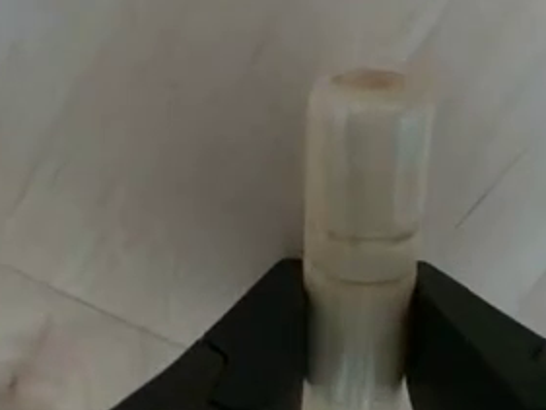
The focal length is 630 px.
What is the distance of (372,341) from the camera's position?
9.4 cm

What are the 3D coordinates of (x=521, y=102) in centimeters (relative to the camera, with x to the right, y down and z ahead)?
(3.7, -1.5, 9.2)

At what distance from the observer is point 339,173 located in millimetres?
84

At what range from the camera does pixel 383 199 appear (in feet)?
0.278

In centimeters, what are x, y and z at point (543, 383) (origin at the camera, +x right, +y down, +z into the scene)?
(2.7, 1.8, 6.4)

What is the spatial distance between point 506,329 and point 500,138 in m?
0.031

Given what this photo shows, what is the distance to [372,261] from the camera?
0.291 feet

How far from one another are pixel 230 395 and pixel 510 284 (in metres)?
0.060

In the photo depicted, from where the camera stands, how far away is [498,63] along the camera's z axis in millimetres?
89

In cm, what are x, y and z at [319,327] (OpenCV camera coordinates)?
(0.7, 1.8, 9.5)

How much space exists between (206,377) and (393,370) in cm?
4.1

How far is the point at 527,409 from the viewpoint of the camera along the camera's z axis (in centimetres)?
6.0

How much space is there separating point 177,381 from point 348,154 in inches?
1.41

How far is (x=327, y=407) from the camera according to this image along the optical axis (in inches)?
3.94

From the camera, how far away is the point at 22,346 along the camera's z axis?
0.319 feet

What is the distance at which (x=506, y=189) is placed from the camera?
0.097 m
